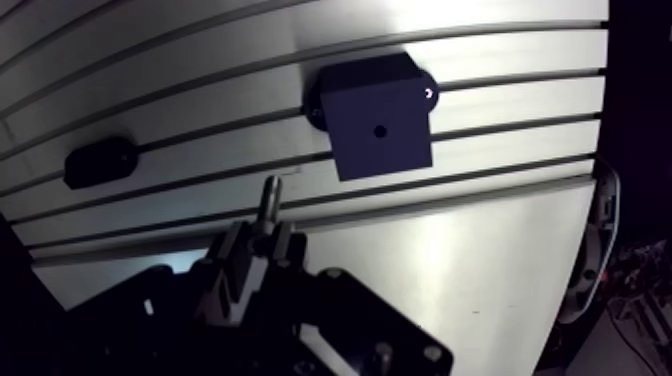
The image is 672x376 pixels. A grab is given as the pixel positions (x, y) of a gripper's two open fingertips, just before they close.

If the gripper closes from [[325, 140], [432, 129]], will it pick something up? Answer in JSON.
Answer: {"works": true}

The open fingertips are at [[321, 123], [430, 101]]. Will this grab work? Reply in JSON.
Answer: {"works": true}

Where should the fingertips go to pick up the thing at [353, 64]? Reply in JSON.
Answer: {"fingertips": [[320, 124], [431, 106]]}

